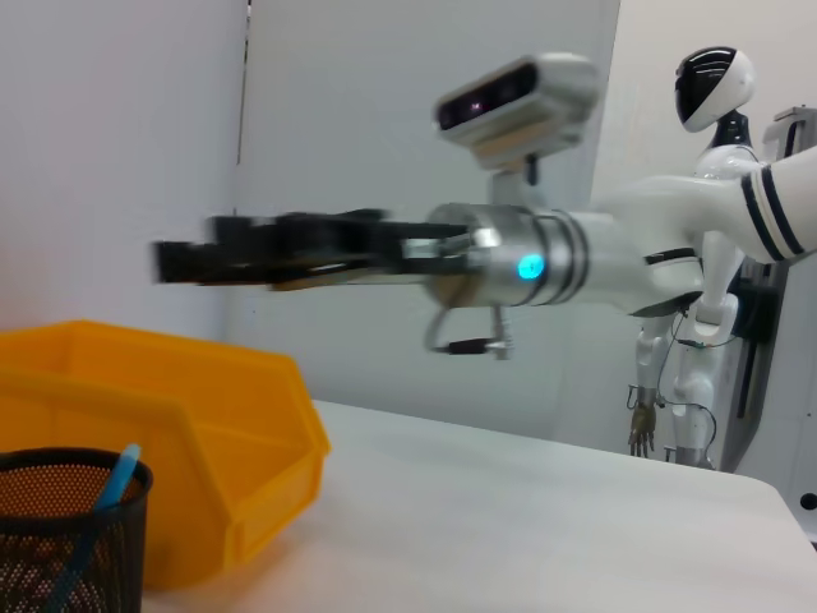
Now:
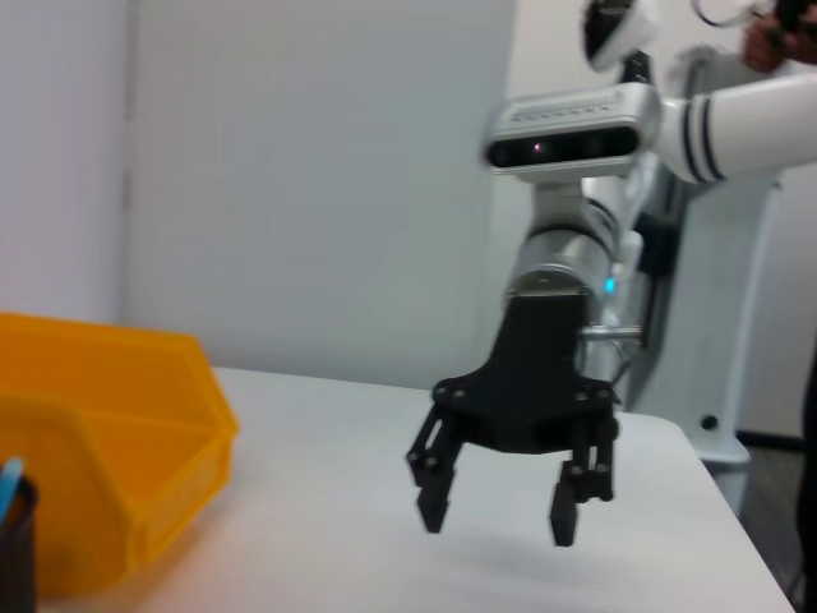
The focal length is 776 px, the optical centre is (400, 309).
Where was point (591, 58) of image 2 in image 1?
[686, 117]
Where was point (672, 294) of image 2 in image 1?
[771, 361]
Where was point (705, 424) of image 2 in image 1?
[805, 503]
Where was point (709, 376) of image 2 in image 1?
[810, 449]
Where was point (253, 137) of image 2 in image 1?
[353, 182]
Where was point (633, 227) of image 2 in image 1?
[730, 289]
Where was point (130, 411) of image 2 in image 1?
[231, 425]
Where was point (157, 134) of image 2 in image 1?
[265, 179]
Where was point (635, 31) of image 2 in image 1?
[731, 91]
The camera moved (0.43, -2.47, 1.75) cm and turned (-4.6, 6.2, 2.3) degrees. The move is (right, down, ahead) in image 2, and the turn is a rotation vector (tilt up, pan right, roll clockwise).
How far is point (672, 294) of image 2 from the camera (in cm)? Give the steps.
In image 1: (771, 361)
Lens distortion: small
Without the rotation = (771, 361) rotated by (4.6, -6.2, -2.3) degrees = (673, 285)
Disparity in y = 285 - 294 = -9 px, too small to triangulate
Depth: about 202.8 cm
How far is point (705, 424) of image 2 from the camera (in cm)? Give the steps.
In image 1: (805, 503)
Lens distortion: small
Without the rotation = (805, 503) rotated by (4.6, -6.2, -2.3) degrees = (704, 417)
Disparity in y = 417 - 424 = -7 px, too small to triangulate
Depth: about 209.5 cm
